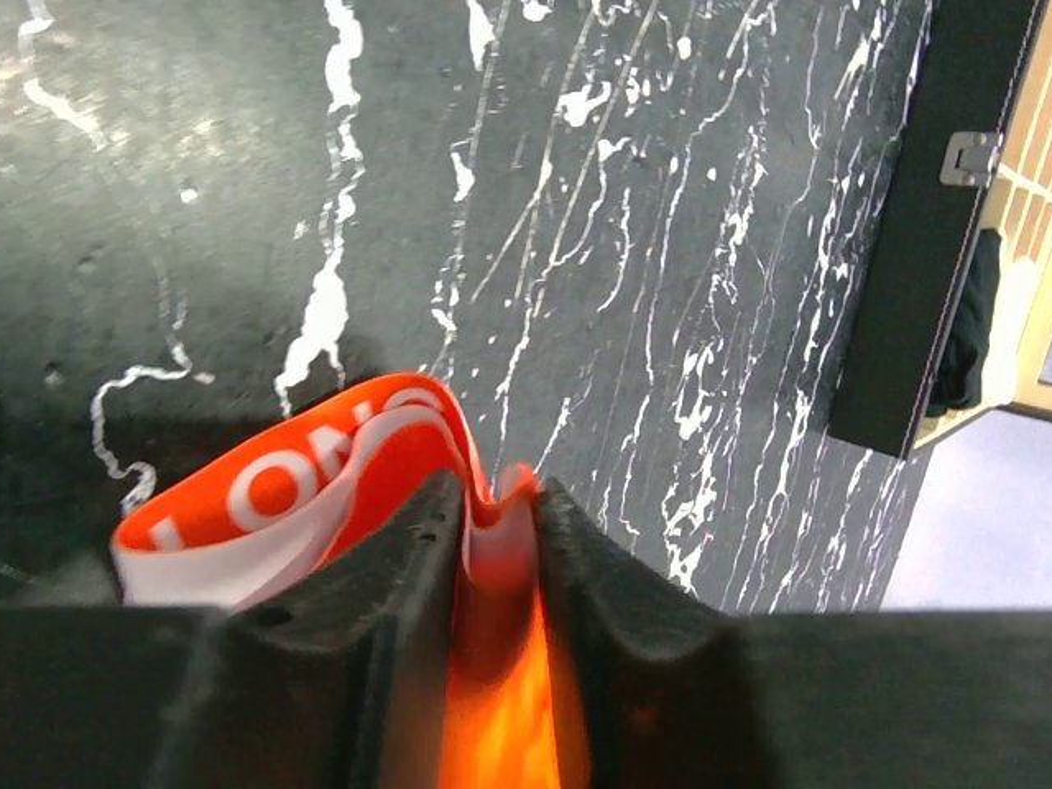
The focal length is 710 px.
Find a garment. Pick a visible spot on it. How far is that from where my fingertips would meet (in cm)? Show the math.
Where the fingertips would meet: pixel (495, 486), depth ≈ 14.9 cm
Garment: pixel (957, 387), depth ≈ 39.7 cm
Forward = object depth - fingertip depth = 39.7 - 14.9 = 24.8 cm
Right of the fingertips ≈ 25.7 cm
Down from the fingertips ≈ -2.6 cm
Distance = √(forward² + right² + down²) = √(24.8² + 25.7² + (-2.6)²) = 35.8 cm
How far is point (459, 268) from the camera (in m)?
0.186
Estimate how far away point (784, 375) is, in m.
0.367
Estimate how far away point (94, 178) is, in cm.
12.0
